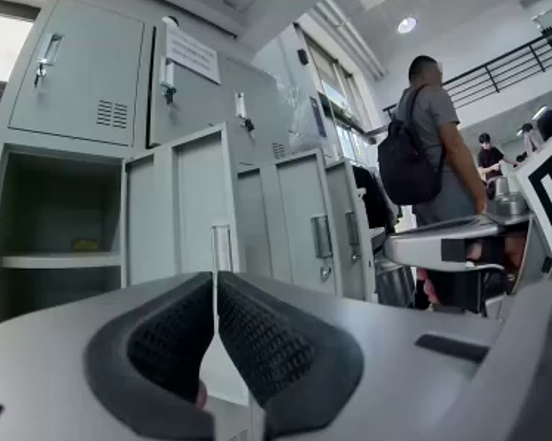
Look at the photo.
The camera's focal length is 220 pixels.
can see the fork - false
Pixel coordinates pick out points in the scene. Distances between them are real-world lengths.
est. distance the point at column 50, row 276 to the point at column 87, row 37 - 71.0 centimeters
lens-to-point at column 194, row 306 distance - 9.4 centimeters
